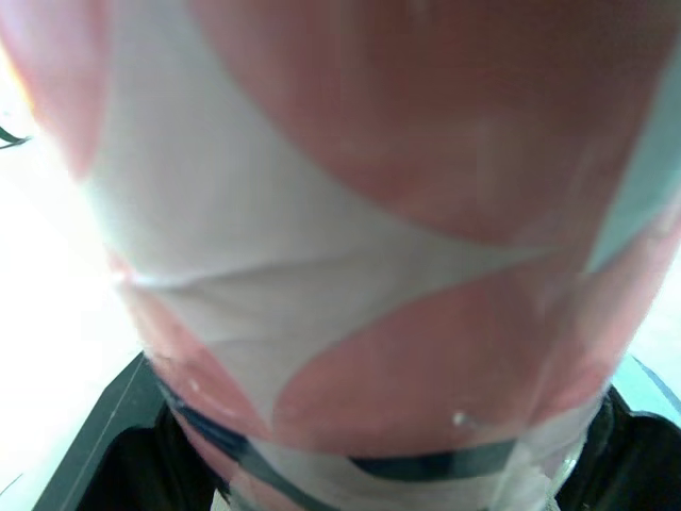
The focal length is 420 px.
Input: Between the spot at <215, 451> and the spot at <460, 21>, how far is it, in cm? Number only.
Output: 6.4
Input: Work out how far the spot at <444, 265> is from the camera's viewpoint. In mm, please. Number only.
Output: 49
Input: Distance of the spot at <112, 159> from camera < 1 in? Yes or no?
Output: No.
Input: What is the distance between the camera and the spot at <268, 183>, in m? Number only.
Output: 0.046
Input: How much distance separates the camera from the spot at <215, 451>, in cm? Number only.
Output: 6.2
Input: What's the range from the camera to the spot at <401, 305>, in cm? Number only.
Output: 5.0
